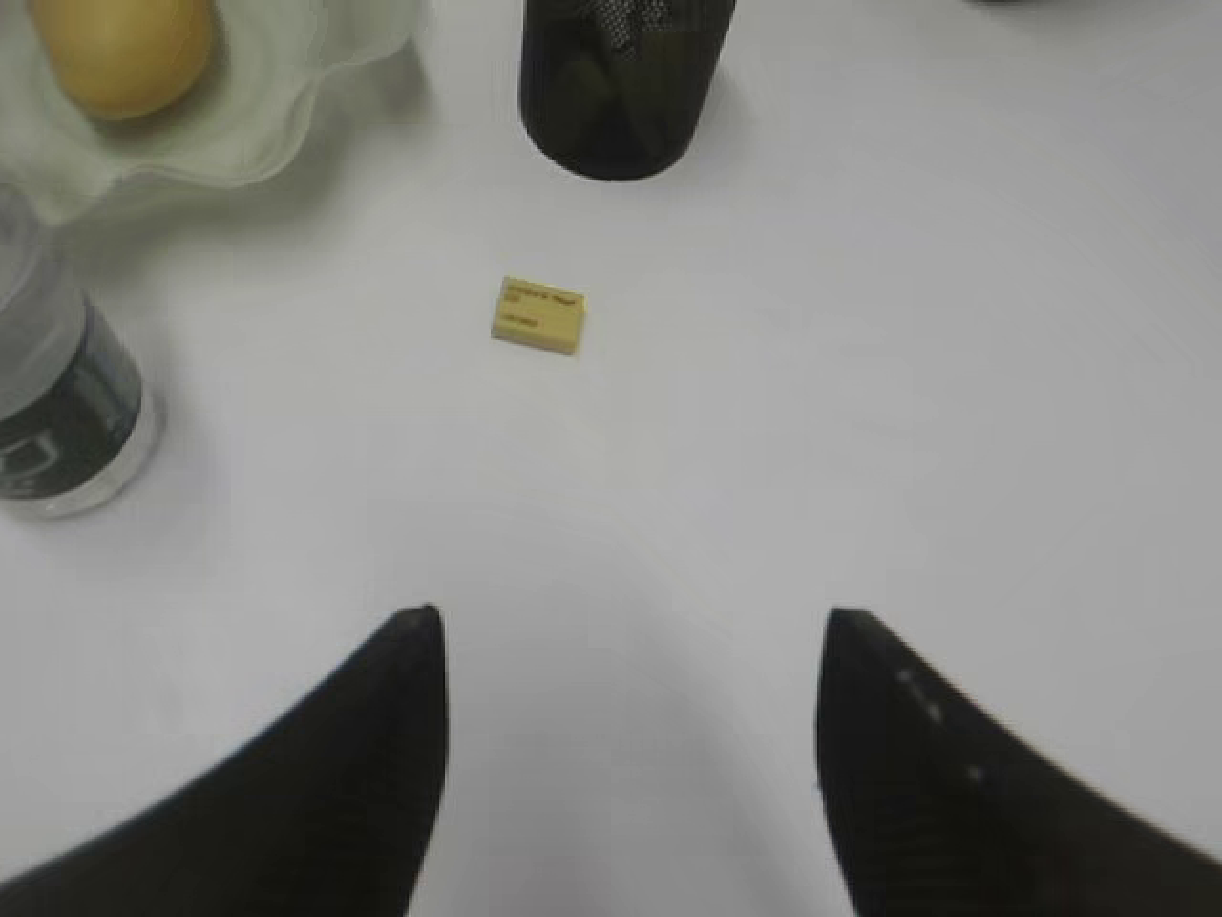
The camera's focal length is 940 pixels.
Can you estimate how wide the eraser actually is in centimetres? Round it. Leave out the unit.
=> 3
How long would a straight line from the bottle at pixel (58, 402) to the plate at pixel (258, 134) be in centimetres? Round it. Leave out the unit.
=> 13
